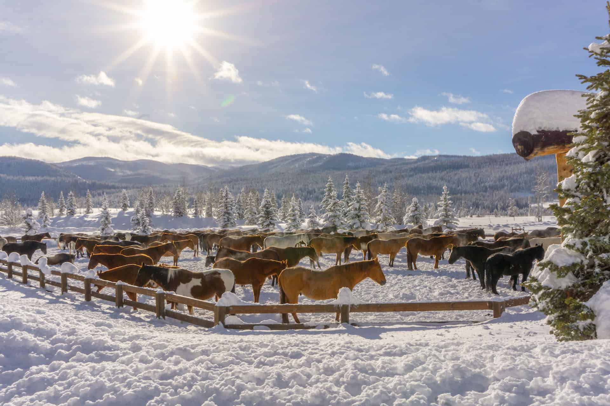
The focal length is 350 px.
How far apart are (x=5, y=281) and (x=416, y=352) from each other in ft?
59.8

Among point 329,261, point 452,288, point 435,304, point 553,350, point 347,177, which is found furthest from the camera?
point 347,177

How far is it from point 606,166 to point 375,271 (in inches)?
239

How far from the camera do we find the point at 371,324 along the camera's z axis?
29.2 ft

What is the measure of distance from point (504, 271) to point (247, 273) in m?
9.14

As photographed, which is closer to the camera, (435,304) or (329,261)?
(435,304)

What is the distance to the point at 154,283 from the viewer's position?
37.7ft

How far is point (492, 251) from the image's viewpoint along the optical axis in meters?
14.5

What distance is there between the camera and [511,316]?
29.2 ft

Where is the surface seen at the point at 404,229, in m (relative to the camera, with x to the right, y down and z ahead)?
(9.27, 2.44, 32.56)

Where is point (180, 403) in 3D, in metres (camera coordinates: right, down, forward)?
(-1.80, 2.90, 5.06)

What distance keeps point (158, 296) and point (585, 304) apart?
376 inches

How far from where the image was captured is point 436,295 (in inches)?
496

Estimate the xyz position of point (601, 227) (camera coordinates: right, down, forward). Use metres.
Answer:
(5.24, 0.44, 6.19)

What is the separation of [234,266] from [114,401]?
7109 mm

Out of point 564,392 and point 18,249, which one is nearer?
point 564,392

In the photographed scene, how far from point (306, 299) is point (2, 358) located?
27.3 feet

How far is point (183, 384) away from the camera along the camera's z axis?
214 inches

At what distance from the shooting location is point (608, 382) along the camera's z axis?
4.57 meters

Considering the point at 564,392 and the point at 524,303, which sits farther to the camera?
the point at 524,303

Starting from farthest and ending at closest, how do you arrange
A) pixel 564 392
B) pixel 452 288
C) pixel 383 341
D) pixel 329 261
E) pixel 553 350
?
pixel 329 261 > pixel 452 288 > pixel 383 341 > pixel 553 350 > pixel 564 392

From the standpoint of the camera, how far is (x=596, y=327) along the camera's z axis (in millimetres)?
5844

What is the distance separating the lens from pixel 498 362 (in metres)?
5.44
